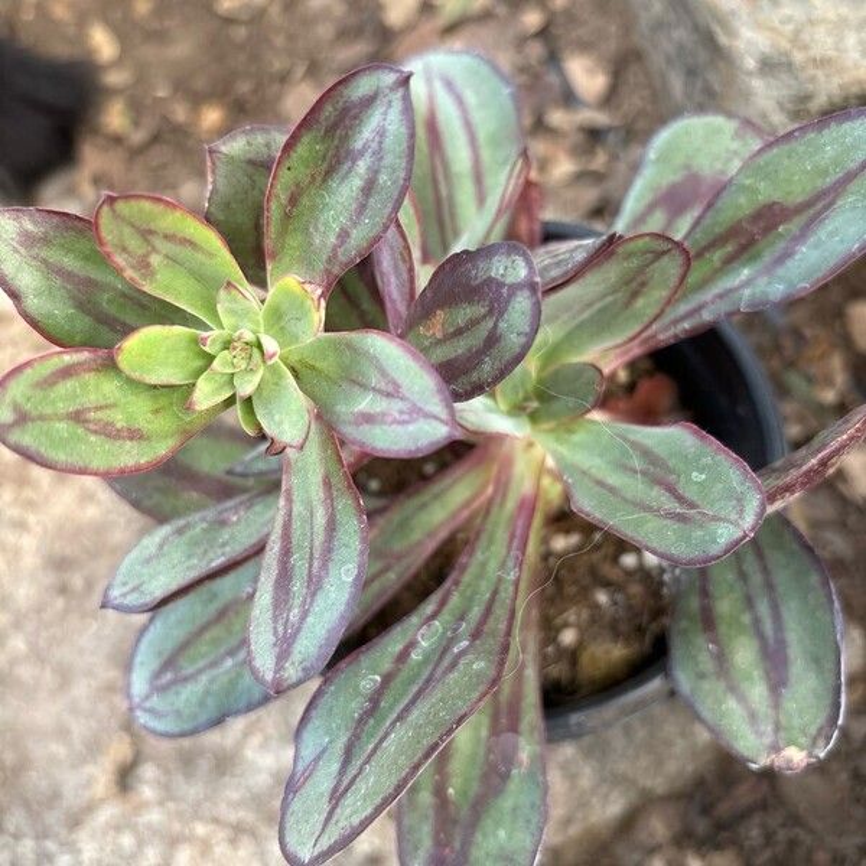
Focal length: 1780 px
the fleshy leaf at [308, 566]-the pot rim at [655, 666] closer to camera	The fleshy leaf.
distance camera to the black plastic pot at [718, 413]	43.0 centimetres.
point [136, 449] z distance from camera	32.4 centimetres.
nearer to lens (point [836, 549] / point [65, 383])	Point [65, 383].
